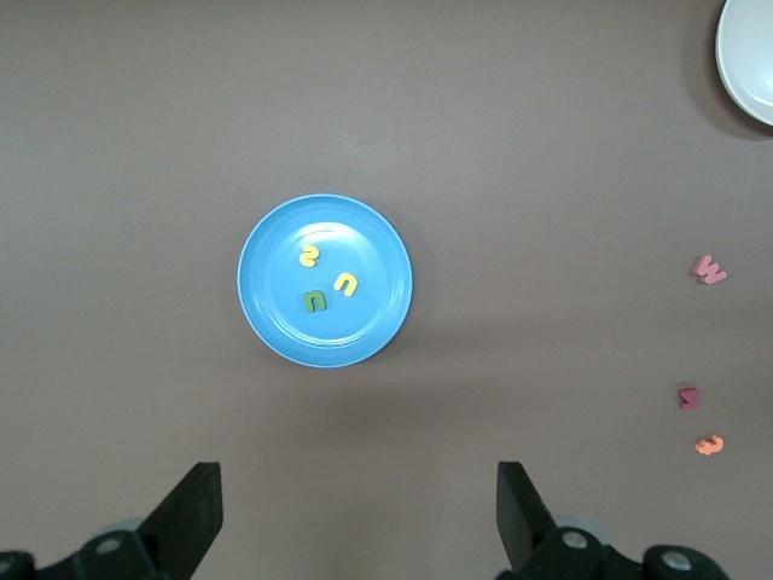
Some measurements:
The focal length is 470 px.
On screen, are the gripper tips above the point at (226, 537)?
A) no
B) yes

B

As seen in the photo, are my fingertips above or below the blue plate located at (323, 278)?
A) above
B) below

B

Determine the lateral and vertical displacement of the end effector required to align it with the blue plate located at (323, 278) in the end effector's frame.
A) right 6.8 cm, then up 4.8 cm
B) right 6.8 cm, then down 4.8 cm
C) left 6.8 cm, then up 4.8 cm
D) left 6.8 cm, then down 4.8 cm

C

